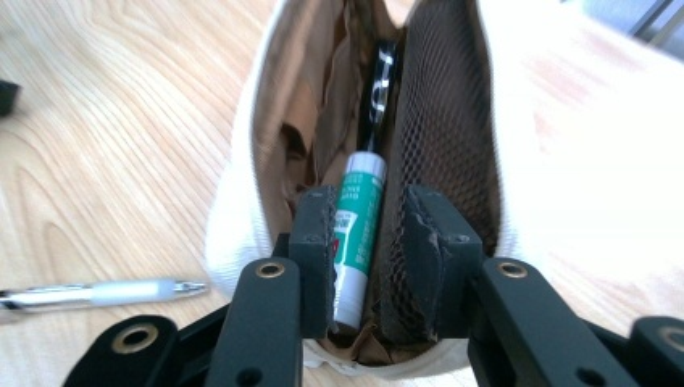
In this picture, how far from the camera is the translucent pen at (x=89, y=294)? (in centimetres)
16.6 centimetres

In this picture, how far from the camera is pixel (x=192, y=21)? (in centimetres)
30.1 centimetres

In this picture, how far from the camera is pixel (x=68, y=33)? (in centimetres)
28.4 centimetres

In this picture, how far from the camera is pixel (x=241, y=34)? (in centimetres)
29.4 centimetres

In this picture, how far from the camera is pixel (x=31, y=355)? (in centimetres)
15.9 centimetres

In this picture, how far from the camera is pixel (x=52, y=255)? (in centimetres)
18.4 centimetres

